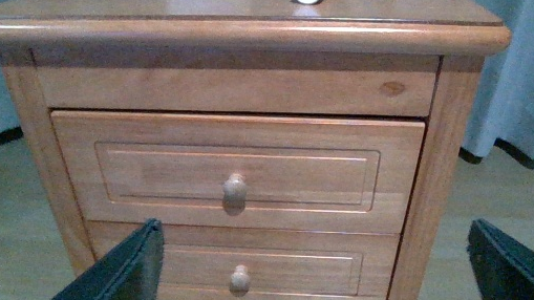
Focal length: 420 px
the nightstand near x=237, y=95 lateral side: left
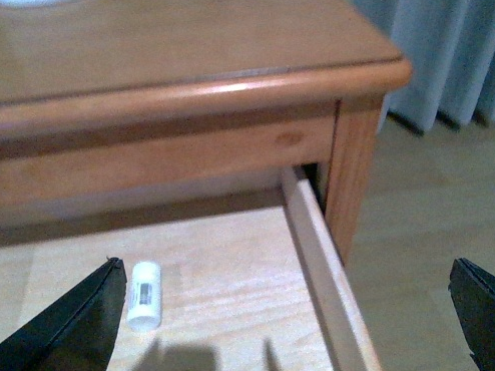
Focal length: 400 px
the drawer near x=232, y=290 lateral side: left
